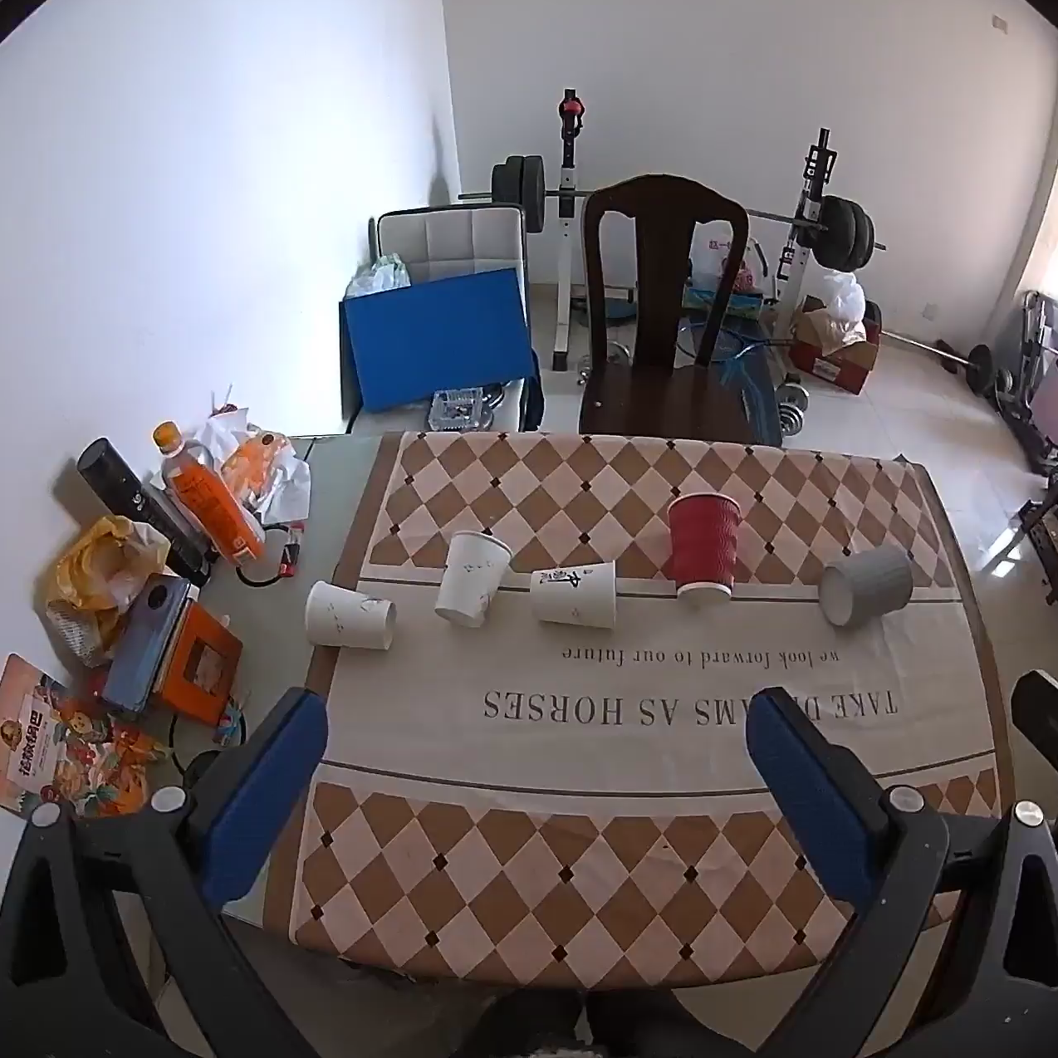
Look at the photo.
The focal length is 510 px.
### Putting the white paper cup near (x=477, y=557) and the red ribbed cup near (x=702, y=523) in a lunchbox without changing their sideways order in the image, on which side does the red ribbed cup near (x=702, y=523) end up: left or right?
right

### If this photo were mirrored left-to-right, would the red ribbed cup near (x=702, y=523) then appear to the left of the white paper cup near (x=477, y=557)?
yes

